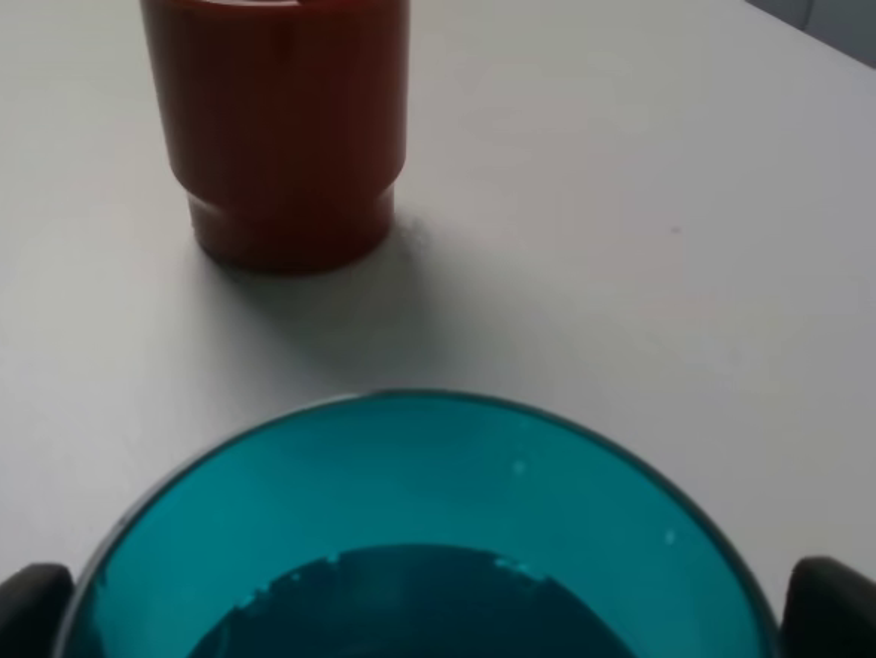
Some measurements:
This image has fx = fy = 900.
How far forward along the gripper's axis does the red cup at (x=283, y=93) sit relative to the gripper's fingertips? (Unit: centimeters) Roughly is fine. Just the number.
15
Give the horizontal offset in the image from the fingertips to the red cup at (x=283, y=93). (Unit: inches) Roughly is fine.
1 to the left
